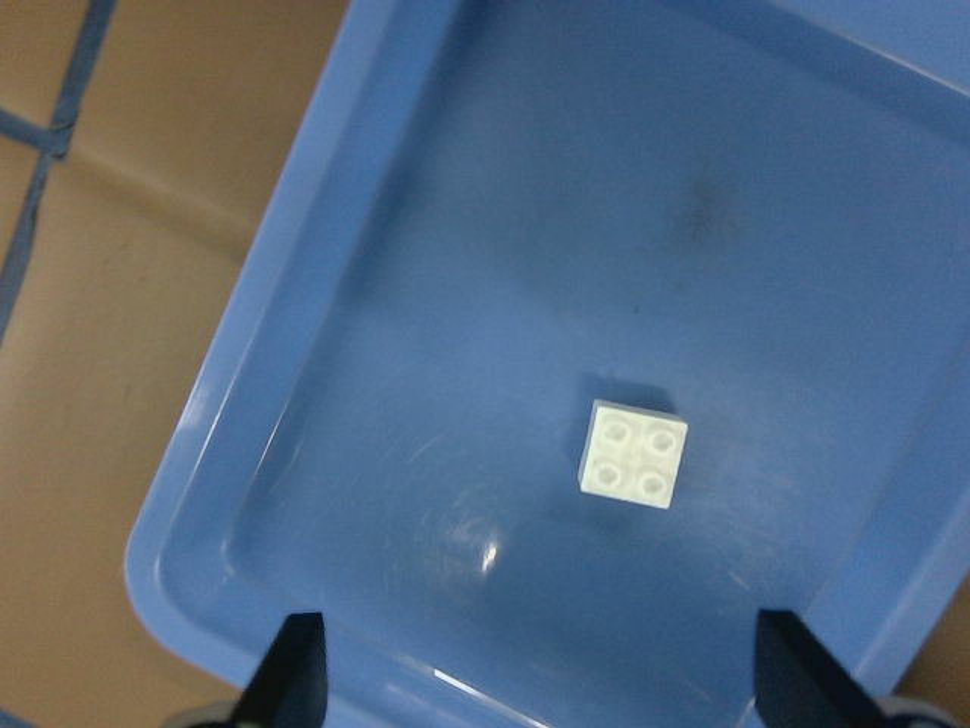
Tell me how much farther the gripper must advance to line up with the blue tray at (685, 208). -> Something like 11.5 cm.
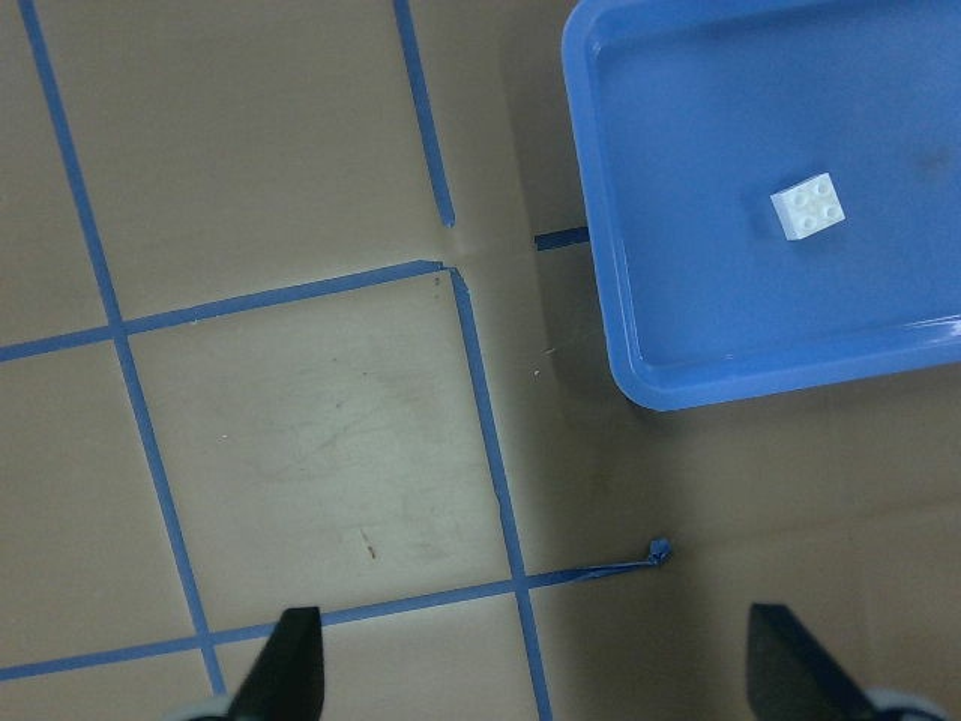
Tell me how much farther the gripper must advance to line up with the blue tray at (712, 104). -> Something like 31.5 cm.
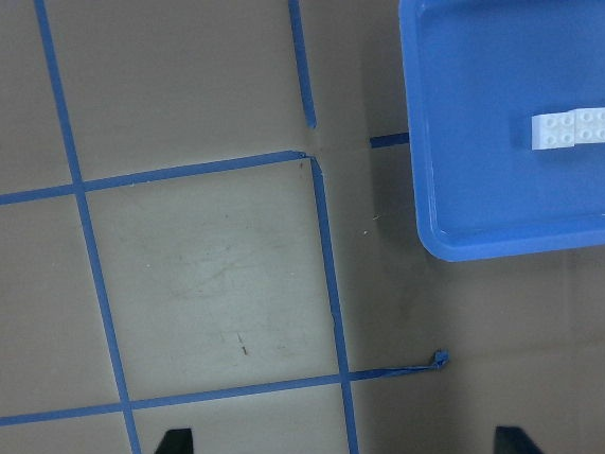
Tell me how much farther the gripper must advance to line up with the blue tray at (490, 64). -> Something like 33.1 cm.
